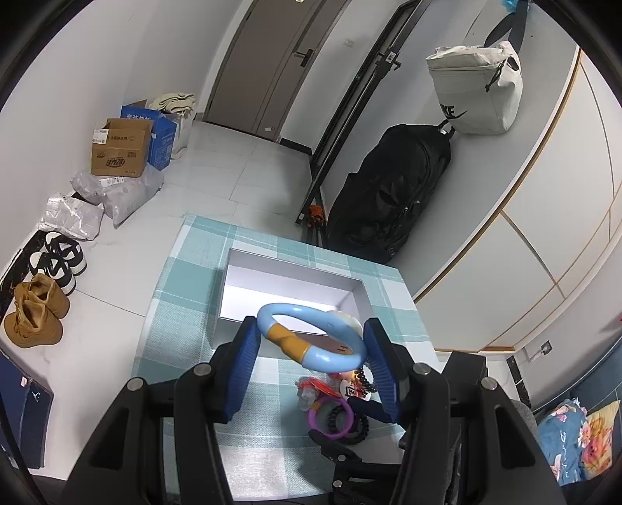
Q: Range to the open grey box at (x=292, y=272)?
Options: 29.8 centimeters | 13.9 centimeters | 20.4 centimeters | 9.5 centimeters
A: 29.8 centimeters
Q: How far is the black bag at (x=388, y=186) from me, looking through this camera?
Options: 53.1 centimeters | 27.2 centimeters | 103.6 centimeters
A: 53.1 centimeters
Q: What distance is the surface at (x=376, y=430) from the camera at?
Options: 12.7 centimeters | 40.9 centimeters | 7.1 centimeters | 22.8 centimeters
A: 22.8 centimeters
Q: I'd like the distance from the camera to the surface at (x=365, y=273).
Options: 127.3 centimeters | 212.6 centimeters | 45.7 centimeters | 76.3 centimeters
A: 45.7 centimeters
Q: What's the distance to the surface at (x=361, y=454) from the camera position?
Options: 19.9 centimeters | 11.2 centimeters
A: 19.9 centimeters
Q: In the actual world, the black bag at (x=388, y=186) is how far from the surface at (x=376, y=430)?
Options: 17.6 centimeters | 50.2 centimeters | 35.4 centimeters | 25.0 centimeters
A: 50.2 centimeters
